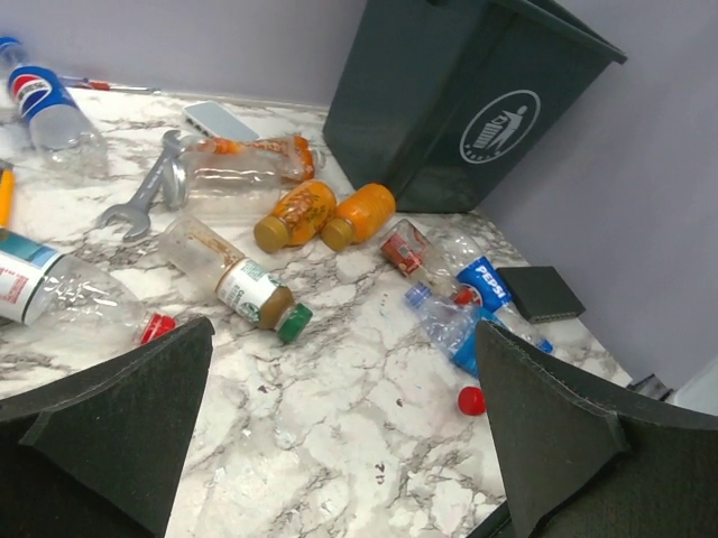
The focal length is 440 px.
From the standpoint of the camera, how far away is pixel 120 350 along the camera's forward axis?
0.386m

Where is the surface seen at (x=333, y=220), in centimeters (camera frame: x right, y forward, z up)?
(-3.9, 58.6, 7.2)

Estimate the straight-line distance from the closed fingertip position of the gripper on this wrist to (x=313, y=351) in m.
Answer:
0.338

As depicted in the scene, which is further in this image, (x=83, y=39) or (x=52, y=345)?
(x=83, y=39)

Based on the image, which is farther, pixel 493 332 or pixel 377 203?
pixel 377 203

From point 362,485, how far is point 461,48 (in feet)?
1.594

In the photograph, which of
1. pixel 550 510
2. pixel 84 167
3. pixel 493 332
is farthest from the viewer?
pixel 84 167

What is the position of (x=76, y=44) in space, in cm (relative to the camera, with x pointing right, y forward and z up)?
(-38.3, 58.3, 30.9)

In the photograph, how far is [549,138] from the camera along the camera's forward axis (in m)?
0.794

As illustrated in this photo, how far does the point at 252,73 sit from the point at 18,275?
554mm

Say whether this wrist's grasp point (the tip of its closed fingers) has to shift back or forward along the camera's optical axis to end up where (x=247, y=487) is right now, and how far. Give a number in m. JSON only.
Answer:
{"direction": "forward", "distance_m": 0.210}

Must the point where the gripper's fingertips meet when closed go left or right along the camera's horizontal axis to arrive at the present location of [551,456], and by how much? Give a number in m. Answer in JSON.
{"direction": "right", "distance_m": 0.045}

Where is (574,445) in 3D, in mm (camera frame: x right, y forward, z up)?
(39, 80, -31)

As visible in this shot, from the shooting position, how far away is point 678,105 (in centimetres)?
64.3

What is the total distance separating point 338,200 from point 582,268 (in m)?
0.452

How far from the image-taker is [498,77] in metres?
0.555

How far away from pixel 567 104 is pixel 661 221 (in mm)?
235

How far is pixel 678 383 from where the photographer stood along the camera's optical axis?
712 millimetres

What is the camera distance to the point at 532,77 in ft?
1.901

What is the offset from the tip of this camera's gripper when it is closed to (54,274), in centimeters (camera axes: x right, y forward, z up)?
(-23.3, 18.8, 1.9)

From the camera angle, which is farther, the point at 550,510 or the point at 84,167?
the point at 84,167

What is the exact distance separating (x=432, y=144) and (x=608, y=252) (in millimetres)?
375

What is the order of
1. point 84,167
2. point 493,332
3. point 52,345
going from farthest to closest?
point 84,167 > point 52,345 > point 493,332

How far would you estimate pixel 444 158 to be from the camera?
2.142ft

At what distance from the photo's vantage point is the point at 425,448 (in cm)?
45.9

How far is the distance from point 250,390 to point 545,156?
26.50 inches

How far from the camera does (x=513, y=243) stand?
2.846 feet
